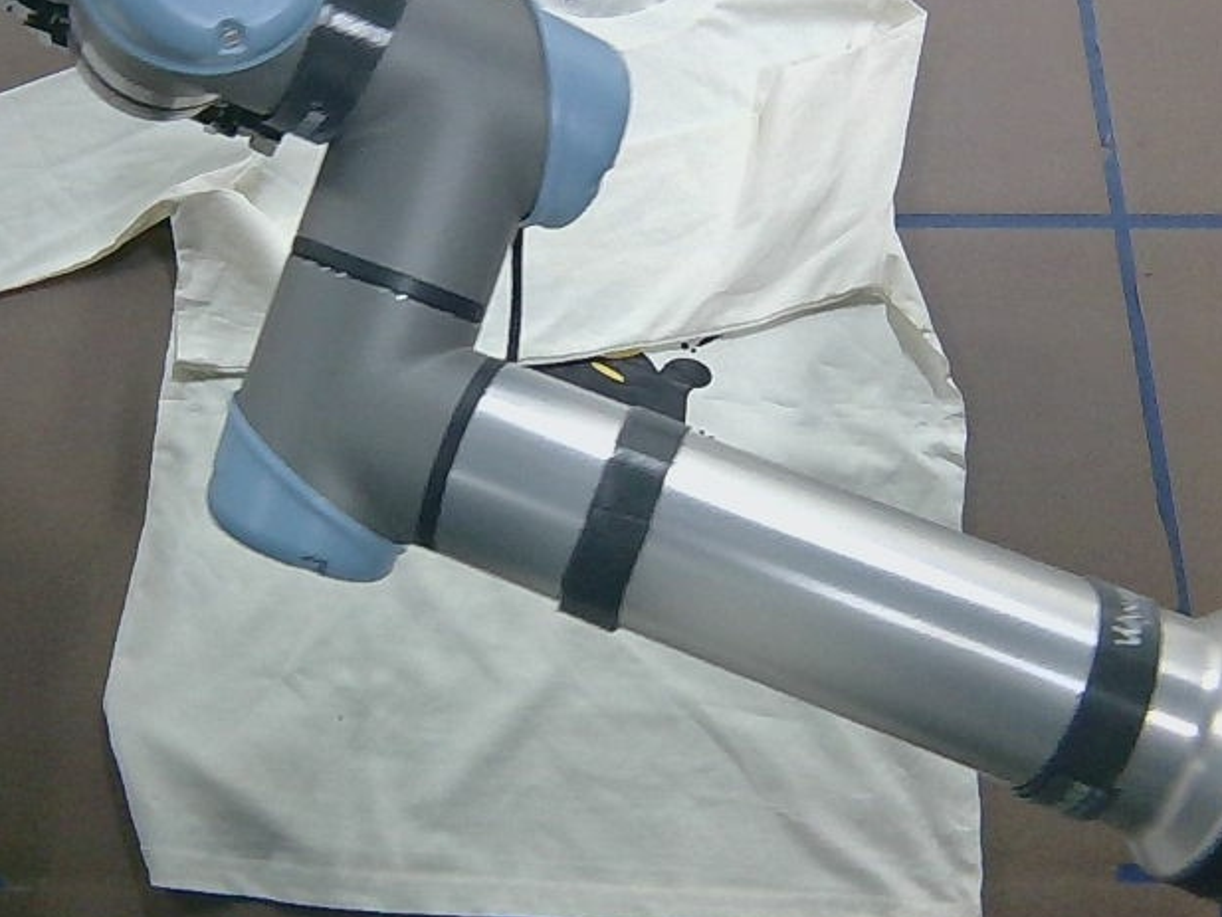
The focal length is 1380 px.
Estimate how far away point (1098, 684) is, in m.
0.436
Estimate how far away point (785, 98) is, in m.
0.902
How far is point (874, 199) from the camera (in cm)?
89.4
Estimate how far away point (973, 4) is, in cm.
96.8
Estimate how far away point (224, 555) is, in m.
0.819
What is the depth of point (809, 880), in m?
0.757
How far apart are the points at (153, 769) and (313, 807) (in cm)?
9.1
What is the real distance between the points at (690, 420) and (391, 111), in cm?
41.9
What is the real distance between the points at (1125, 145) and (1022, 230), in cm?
10.3
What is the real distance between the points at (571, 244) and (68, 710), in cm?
41.1
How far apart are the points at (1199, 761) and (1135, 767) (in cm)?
1.8
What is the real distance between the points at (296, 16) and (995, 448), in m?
0.570
